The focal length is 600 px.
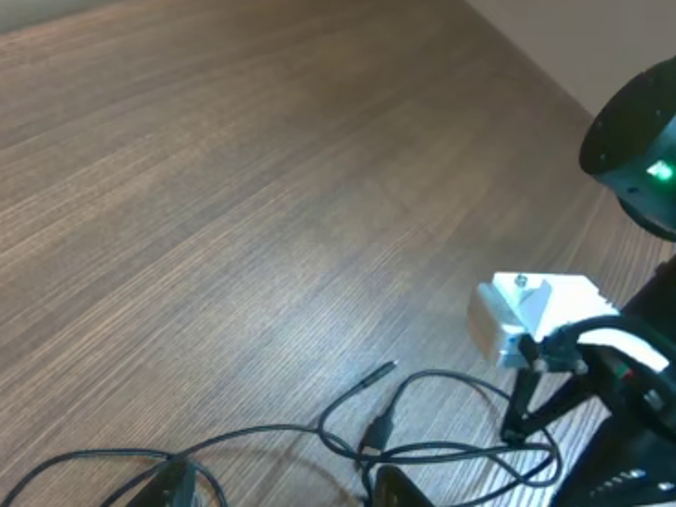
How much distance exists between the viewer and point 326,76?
65.6cm

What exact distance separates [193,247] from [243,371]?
0.105 metres

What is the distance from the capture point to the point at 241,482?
0.369 m

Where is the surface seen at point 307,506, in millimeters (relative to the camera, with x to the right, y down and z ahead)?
(-20, 165, 382)

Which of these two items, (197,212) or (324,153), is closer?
(197,212)

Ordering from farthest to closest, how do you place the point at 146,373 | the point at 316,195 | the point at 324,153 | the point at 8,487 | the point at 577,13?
the point at 577,13 → the point at 324,153 → the point at 316,195 → the point at 146,373 → the point at 8,487

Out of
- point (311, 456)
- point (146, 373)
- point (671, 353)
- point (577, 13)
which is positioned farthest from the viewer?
point (577, 13)

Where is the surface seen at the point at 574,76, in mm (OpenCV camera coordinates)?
(350, -264, 929)

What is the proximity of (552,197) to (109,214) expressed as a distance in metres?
0.533

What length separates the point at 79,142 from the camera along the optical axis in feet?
1.478

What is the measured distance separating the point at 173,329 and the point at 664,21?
2.575 ft

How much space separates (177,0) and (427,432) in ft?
1.573

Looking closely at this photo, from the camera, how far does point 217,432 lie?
37.9cm

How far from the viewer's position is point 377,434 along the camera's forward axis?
0.437m

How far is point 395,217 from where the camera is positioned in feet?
1.914

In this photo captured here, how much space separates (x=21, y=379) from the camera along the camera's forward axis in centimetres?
33.7

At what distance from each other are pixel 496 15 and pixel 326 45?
0.378m

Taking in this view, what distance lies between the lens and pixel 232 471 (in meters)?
0.370

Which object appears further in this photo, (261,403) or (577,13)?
(577,13)

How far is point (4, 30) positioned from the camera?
0.479 metres

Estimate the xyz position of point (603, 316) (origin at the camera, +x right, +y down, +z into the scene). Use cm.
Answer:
(12.2, 3.0, 28.4)

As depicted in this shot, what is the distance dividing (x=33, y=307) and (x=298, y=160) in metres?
0.278

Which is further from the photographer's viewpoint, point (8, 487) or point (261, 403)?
point (261, 403)
